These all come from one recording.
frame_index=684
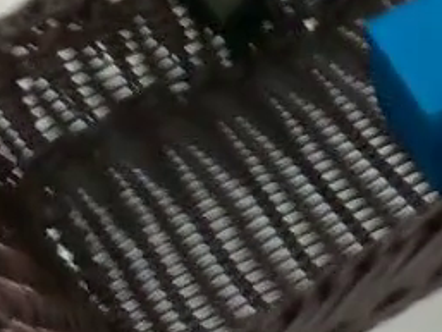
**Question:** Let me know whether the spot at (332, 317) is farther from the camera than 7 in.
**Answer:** Yes

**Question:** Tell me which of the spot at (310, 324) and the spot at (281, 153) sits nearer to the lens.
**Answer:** spot at (310, 324)

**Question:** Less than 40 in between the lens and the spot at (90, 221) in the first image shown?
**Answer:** Yes

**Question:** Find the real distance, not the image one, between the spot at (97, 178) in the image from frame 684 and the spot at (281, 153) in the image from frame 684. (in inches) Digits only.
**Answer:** 3.4

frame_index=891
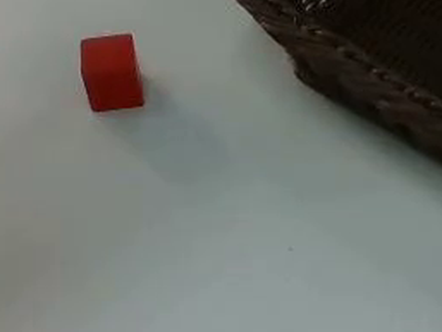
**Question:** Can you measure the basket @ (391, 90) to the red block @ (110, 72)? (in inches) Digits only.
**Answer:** 6.5

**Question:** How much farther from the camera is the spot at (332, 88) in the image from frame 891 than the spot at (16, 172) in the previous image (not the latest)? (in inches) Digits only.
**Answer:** 3.0

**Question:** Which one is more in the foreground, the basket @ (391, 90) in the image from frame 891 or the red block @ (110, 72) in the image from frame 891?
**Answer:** basket

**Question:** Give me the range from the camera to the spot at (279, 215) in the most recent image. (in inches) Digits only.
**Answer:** 20.8

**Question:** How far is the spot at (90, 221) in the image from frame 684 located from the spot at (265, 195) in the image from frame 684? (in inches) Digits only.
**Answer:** 3.2

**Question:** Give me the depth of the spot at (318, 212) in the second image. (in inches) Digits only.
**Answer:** 20.8

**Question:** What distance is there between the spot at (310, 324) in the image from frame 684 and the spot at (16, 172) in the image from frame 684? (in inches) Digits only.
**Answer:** 7.7

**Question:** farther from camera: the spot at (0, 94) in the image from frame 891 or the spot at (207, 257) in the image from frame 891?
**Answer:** spot at (0, 94) in the image from frame 891

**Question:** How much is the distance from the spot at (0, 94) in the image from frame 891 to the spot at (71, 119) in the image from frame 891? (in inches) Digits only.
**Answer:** 2.0

